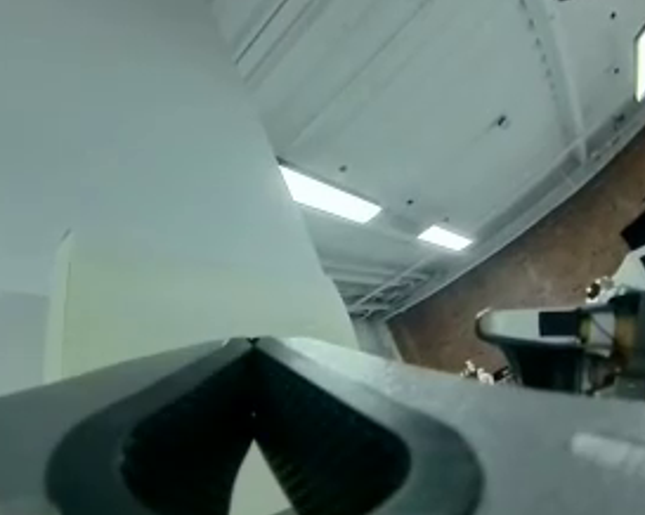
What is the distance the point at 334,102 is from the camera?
2036 millimetres

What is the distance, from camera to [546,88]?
2812 mm

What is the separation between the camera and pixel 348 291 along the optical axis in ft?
15.273

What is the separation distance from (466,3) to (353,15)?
2.557 feet

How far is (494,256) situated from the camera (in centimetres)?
491.6

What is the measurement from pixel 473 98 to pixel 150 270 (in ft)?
9.163

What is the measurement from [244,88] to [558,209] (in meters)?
4.884

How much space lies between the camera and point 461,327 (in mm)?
5086

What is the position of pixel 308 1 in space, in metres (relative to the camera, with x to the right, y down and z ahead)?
(-0.020, -1.193, 1.398)

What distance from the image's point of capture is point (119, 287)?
0.339 meters

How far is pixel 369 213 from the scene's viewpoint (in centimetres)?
247.5

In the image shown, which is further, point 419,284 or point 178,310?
point 419,284

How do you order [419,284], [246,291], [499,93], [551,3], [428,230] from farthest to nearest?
[419,284], [428,230], [499,93], [551,3], [246,291]

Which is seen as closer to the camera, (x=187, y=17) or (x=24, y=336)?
(x=24, y=336)

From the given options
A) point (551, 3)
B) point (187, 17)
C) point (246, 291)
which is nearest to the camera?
point (246, 291)

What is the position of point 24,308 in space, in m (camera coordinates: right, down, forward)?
(-0.254, 0.061, 0.254)

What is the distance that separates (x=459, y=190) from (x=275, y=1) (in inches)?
115.63

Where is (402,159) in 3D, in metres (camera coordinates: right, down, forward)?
(0.668, -0.767, 2.839)

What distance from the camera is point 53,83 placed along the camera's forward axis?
383mm

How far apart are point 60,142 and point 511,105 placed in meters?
3.328

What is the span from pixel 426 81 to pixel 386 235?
70.48 inches

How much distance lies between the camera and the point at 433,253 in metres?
4.676

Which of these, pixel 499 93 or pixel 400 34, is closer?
pixel 400 34
